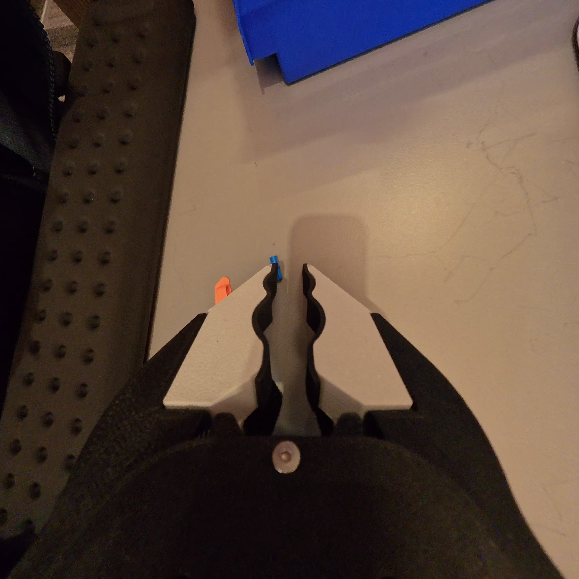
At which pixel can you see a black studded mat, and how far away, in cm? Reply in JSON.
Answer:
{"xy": [94, 188], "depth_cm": 17.3}

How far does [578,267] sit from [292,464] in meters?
0.175

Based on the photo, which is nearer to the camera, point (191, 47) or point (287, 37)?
point (287, 37)

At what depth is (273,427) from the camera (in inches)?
5.86

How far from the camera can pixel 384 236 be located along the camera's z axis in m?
0.149

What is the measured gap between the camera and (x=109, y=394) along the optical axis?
0.154 m

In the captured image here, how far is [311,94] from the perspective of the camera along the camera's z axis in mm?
171

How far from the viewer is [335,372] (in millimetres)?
71

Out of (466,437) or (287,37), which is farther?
(287,37)

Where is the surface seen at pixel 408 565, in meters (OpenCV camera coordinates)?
(0.018, 0.042, 0.037)

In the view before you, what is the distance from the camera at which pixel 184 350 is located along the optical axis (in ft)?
0.255

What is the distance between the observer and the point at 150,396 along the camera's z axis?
0.211 ft

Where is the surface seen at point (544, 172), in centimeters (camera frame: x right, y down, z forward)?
(14.2, -6.5, 13.5)

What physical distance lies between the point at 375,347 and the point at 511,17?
8.89 inches

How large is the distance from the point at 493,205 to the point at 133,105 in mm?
247

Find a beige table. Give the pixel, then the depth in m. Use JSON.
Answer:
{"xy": [407, 188], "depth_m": 0.150}

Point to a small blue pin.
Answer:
(274,259)

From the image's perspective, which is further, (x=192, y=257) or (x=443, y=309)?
(x=192, y=257)

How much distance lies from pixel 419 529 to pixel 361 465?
0.47 inches

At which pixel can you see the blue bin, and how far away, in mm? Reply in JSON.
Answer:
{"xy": [313, 31], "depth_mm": 143}

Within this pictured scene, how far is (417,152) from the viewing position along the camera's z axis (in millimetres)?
151
